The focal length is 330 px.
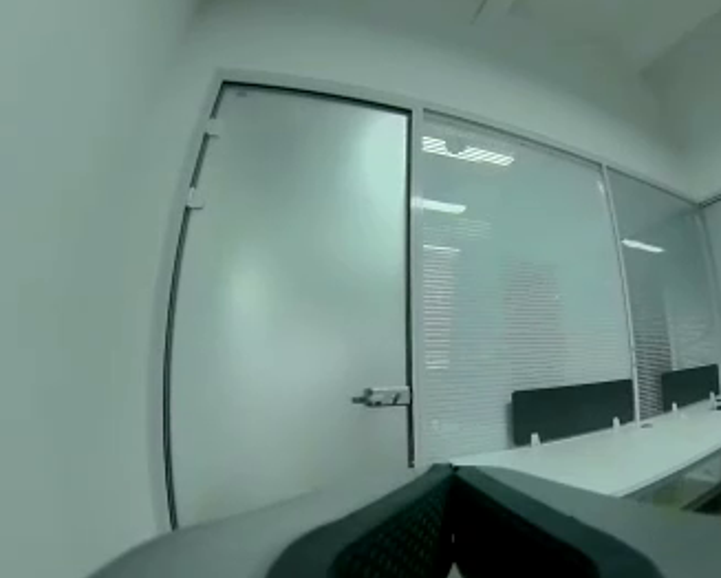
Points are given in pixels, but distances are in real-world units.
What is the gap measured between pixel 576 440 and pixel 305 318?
1.221m

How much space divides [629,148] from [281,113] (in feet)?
7.544

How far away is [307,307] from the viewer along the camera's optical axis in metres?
1.213

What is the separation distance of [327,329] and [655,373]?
70.25 inches

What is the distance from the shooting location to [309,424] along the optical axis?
1.117 metres

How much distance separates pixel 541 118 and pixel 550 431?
1755 mm

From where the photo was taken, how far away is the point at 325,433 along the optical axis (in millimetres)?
1116

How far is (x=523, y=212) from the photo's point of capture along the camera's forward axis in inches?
57.81

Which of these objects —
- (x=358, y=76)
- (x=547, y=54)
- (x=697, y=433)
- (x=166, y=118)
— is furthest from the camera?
(x=547, y=54)

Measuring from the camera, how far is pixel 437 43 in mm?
1659

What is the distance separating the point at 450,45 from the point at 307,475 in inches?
89.24

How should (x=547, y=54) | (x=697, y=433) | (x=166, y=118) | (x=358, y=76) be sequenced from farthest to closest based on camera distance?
(x=547, y=54), (x=358, y=76), (x=166, y=118), (x=697, y=433)

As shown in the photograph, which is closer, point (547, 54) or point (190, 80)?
point (190, 80)

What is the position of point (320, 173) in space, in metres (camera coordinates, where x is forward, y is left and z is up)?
(1.345, 0.169, 0.466)

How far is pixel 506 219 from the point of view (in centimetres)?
144.1

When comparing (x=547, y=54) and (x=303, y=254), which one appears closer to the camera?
(x=303, y=254)

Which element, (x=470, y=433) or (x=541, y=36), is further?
(x=541, y=36)

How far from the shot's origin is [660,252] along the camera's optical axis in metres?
1.581

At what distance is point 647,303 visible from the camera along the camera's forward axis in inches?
57.54

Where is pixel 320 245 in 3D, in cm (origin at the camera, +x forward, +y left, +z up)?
(127.5, 15.0, 16.1)

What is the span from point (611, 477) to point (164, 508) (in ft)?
4.573

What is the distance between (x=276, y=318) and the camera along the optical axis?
46.72 inches

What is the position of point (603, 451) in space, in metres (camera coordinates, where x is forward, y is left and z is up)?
(0.913, -0.855, -0.600)
